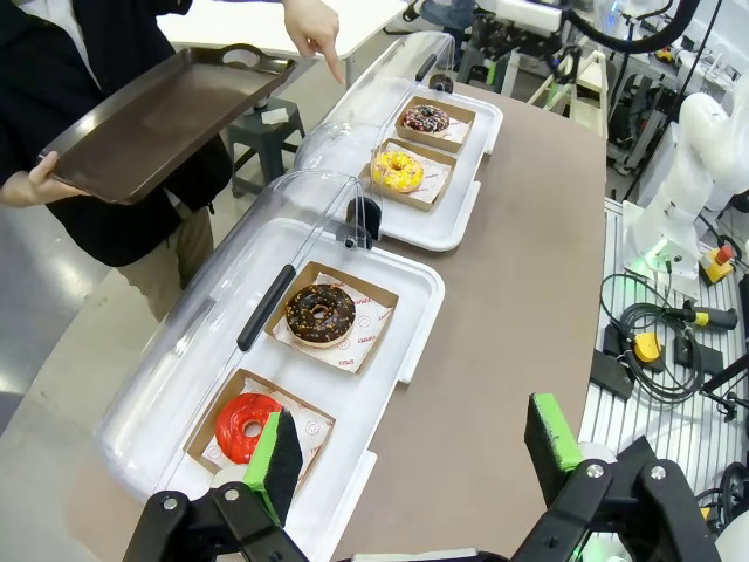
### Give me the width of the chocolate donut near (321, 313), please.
Close to 3.6 in.

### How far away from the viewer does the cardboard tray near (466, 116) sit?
Approximately 33.5 in.

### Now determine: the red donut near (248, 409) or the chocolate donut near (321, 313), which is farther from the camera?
The chocolate donut is the more distant one.

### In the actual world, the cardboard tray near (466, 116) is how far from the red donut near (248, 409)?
Looks like 28.5 in.

